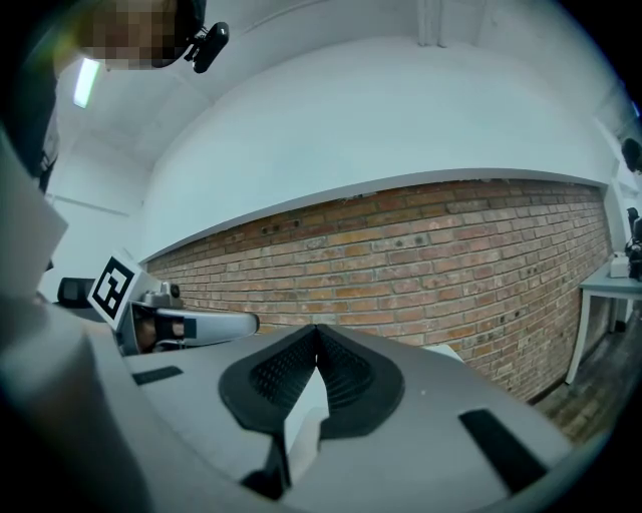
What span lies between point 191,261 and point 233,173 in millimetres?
804

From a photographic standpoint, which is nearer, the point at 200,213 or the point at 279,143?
the point at 279,143

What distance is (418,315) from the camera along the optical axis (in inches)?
20.61

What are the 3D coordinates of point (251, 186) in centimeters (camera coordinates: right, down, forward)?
(-34.1, -33.0, 67.6)

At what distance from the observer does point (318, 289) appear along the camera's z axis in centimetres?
66.5

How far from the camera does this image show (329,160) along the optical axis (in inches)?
21.95

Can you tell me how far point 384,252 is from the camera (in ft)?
1.948

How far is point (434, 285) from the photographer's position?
516 mm

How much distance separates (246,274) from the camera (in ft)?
2.633

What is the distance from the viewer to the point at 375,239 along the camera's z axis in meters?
0.611

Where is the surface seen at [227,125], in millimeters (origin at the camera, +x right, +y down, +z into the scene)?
(-733, -1008, 866)

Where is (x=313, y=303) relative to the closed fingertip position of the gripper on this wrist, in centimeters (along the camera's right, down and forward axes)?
(-2.4, 17.1, 55.8)

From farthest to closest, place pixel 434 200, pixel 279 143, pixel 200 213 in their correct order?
pixel 200 213
pixel 279 143
pixel 434 200

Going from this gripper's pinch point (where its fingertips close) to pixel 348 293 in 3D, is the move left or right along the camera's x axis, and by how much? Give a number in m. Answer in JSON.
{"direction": "right", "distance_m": 0.126}

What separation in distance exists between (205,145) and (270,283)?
130.1 cm

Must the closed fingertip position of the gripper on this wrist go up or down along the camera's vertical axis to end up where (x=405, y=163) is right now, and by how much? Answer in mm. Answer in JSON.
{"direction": "up", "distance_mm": 382}

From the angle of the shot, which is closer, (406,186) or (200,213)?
(406,186)

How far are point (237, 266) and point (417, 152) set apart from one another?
1044mm

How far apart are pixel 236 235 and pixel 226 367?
3.128 feet

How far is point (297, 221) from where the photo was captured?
0.732 m

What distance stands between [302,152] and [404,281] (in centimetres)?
70.2

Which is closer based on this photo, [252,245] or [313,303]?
[313,303]

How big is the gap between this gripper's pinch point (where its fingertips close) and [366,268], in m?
0.542

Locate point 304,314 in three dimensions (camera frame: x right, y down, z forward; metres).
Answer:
(-0.074, 0.281, 0.671)

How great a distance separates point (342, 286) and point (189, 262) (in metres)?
1.244

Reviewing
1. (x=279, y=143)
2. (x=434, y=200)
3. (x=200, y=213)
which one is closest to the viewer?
(x=434, y=200)

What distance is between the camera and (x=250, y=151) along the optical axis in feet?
2.352
